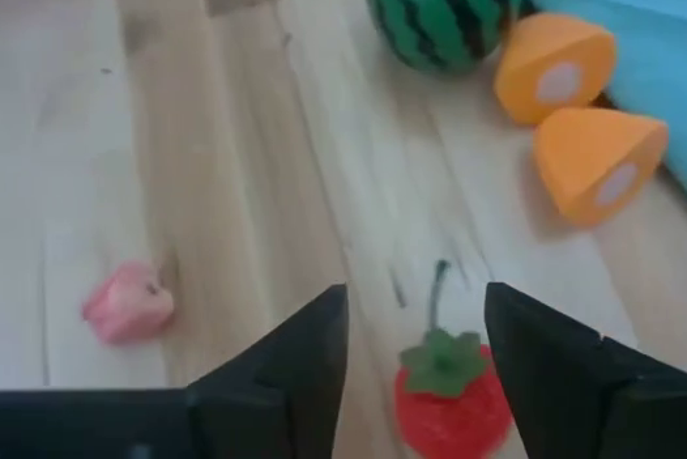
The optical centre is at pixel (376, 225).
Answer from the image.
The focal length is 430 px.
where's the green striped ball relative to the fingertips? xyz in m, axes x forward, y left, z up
(0.047, -0.013, 0.093)

